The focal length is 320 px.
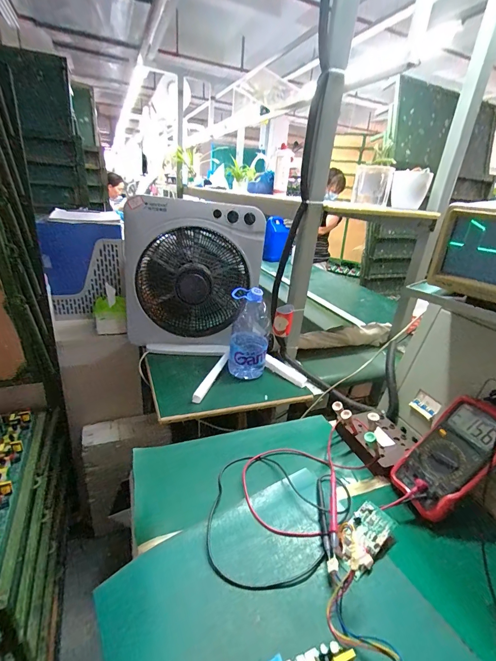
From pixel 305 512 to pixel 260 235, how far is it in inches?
26.93

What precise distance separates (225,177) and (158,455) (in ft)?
7.195

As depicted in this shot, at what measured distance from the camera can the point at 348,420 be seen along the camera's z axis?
64.8 cm

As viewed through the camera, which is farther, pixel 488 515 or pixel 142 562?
pixel 488 515

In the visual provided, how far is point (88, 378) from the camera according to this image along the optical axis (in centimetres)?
108.0

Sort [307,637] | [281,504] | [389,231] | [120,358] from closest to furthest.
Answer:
1. [307,637]
2. [281,504]
3. [120,358]
4. [389,231]

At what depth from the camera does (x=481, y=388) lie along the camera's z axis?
21.91 inches

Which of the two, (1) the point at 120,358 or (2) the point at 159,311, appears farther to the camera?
(1) the point at 120,358

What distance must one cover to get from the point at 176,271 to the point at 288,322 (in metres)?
0.350

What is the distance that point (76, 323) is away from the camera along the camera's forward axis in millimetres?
1159

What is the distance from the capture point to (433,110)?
1.813 metres

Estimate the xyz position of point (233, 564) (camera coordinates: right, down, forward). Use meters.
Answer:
(-0.019, 0.307, 0.419)

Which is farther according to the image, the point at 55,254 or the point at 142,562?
the point at 55,254

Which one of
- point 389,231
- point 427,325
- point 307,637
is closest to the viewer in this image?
point 307,637

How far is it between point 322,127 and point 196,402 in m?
0.679

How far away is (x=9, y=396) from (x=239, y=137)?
2159 mm

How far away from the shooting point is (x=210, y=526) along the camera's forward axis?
45.7 cm

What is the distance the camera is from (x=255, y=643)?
34.9cm

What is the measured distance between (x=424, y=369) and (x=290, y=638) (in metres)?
0.519

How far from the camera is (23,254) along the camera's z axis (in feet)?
2.671

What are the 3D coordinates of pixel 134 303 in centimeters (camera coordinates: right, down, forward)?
(-36.0, -8.5, 101.2)

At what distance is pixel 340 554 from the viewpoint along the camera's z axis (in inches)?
17.10

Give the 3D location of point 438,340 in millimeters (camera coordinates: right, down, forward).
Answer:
(388, 20, 650)
